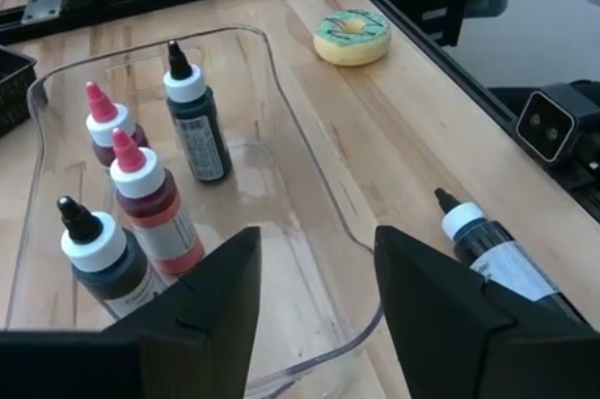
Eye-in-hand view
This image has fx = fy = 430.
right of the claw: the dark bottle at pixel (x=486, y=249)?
yes
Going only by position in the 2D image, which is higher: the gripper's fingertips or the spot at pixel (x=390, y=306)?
the gripper's fingertips
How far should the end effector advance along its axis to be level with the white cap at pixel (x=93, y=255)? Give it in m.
0.080
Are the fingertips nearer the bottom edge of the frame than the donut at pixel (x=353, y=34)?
yes
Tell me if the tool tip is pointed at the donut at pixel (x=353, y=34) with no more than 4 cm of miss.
no
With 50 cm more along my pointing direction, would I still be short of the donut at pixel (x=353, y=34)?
no
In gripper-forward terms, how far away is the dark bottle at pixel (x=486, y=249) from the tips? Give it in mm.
126
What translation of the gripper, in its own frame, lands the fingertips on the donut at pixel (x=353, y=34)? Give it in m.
0.062 right, 0.035 up and 0.366 forward
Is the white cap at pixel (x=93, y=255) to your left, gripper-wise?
yes
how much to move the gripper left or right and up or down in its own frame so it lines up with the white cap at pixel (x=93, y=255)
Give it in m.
0.102 left and 0.054 down
